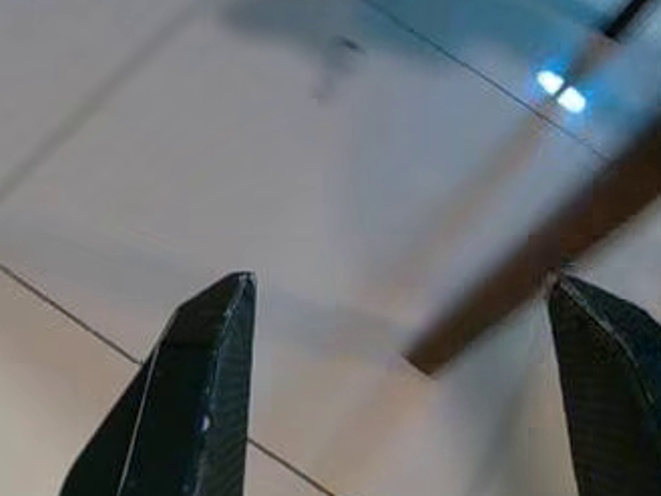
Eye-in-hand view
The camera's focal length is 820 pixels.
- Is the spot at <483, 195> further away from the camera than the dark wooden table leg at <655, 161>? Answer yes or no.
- yes
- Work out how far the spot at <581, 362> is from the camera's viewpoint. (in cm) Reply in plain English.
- The z-distance from the camera to the spot at <581, 362> is 10.1 centimetres.
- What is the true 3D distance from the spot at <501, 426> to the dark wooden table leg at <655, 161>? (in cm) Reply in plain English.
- The distance separating the spot at <501, 426> and the dark wooden table leg at <655, 161> is roughly 46.2 centimetres.
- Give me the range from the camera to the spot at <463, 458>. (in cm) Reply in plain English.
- The spot at <463, 458> appears at a camera distance of 83.3 centimetres.
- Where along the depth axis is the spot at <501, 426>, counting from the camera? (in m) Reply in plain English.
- In camera coordinates, the spot at <501, 426> has a depth of 0.854 metres.
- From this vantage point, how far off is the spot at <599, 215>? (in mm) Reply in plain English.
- From where the picture was taken, the spot at <599, 215> is about 522 millimetres away.
